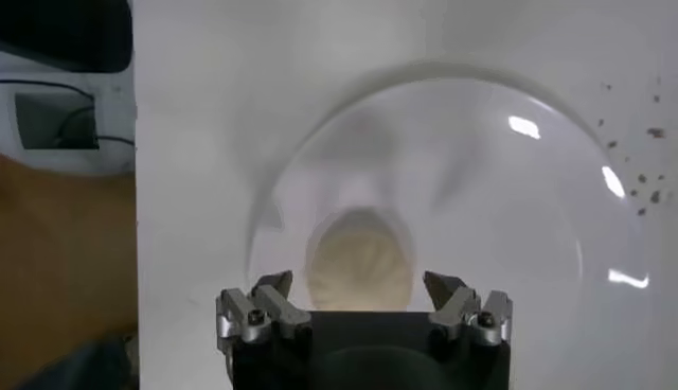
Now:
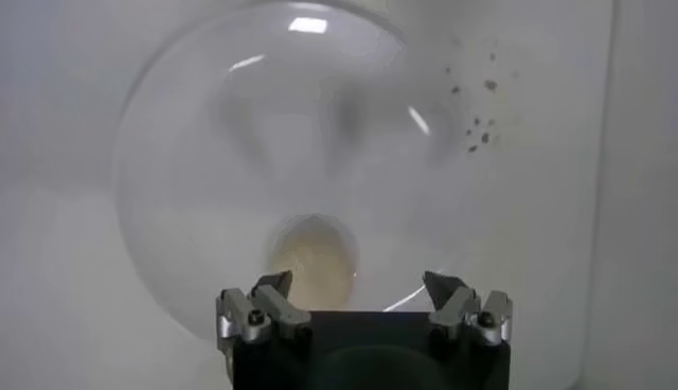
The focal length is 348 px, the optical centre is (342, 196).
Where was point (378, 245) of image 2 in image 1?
[535, 334]
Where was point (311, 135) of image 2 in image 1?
[451, 217]
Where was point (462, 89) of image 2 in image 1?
[620, 142]
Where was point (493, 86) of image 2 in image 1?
[660, 135]
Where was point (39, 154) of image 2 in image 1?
[181, 265]
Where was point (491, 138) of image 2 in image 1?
[662, 195]
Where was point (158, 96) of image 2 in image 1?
[293, 198]
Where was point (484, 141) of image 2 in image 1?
[654, 199]
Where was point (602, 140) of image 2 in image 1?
out of view
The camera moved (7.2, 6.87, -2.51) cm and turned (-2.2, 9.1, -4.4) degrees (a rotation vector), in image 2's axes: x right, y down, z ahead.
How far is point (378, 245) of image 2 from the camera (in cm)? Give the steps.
Match in image 1: (535, 334)
Lens distortion: small
With the camera's turn undone = (535, 334) rotated by (2.2, -9.1, 4.4) degrees = (457, 321)
Parallax in x = 457 − 378 = 79 px
Pixels from centre = 457 − 342 = 115 px
Depth = (focal length × move right − pixels from centre × move ahead) ÷ parallax = (348 × 7.2 − 115 × (-2.51)) ÷ 79 = (2505.6 − (-288.65)) ÷ 79 = 2794.25 ÷ 79 = 35.4 cm
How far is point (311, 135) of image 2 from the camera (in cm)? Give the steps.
Match in image 1: (451, 217)
Lens distortion: small
With the camera's turn undone = (451, 217) rotated by (2.2, -9.1, 4.4) degrees = (391, 209)
Parallax in x = 391 − 311 = 80 px
Pixels from centre = 391 − 342 = 49 px
Depth = (focal length × move right − pixels from centre × move ahead) ÷ parallax = (348 × 7.2 − 49 × (-2.51)) ÷ 80 = (2505.6 − (-122.99)) ÷ 80 = 2628.59 ÷ 80 = 32.9 cm
